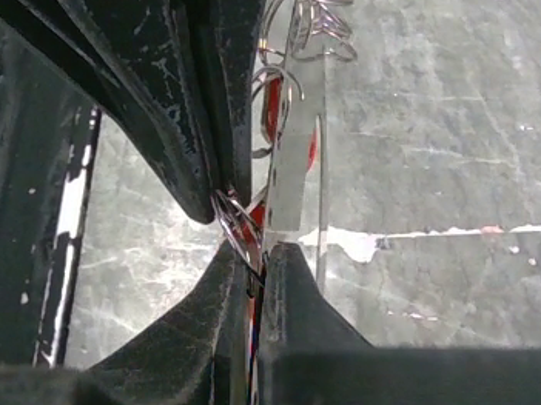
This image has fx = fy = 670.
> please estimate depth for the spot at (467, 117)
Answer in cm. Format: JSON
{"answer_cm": 30.6}
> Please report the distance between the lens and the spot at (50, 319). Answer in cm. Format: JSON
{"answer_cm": 30.3}
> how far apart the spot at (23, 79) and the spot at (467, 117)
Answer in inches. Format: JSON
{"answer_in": 9.1}
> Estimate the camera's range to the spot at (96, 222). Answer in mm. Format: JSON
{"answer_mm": 319}
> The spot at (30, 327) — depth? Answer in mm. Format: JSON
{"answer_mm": 303}
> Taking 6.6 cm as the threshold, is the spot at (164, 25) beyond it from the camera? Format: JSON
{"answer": true}
